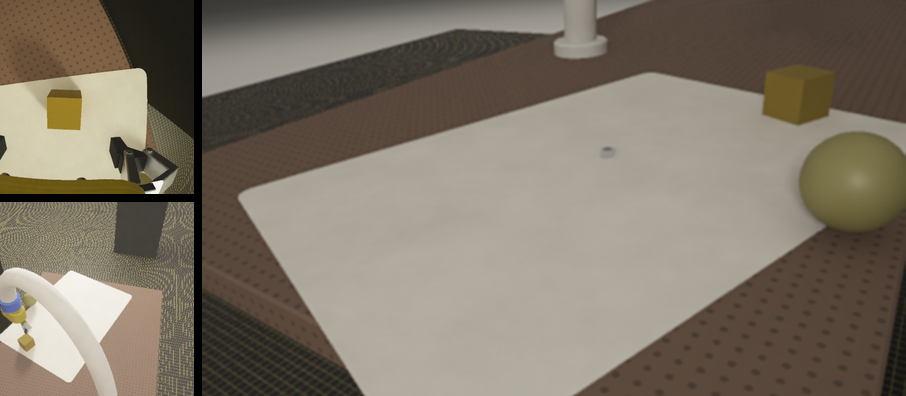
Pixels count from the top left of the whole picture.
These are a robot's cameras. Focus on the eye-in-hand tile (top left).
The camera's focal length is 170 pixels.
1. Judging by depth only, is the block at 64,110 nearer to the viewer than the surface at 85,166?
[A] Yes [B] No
[A] Yes
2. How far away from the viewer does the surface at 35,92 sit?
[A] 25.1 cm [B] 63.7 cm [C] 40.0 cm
[A] 25.1 cm
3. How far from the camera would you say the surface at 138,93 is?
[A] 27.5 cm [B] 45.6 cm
[A] 27.5 cm
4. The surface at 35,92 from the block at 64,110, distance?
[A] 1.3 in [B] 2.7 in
[B] 2.7 in
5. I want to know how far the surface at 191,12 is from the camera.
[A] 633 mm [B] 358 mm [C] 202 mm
[B] 358 mm
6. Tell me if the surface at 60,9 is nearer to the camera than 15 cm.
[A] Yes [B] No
[B] No
